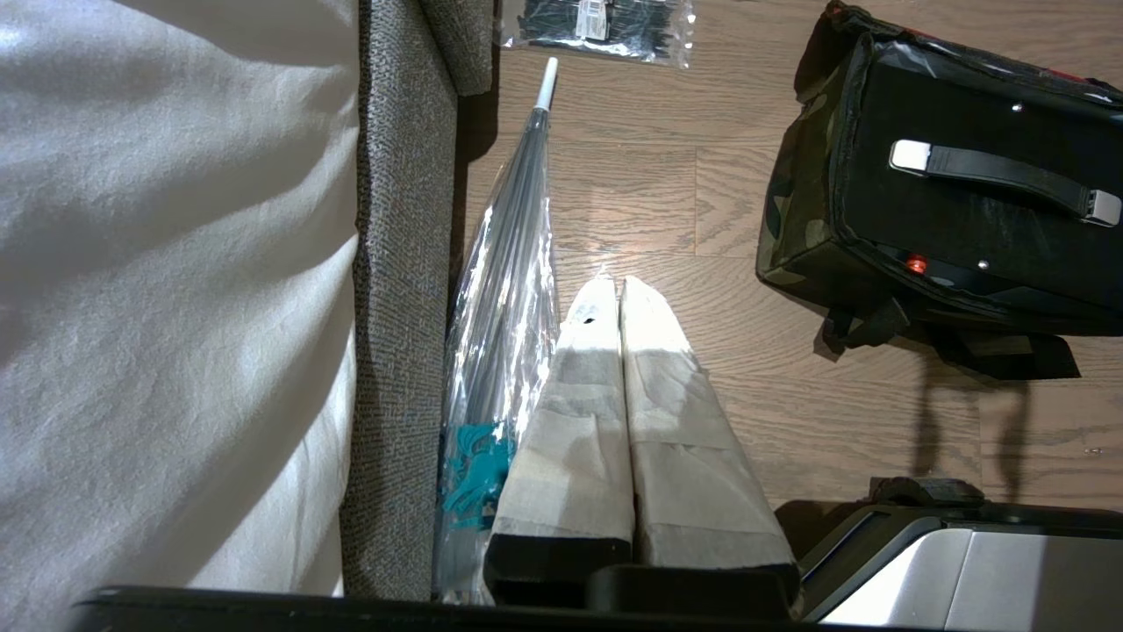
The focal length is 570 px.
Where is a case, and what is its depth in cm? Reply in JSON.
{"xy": [965, 228], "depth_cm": 49.0}
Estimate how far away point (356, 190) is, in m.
0.334
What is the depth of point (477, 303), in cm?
58.9
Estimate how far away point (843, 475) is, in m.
0.609
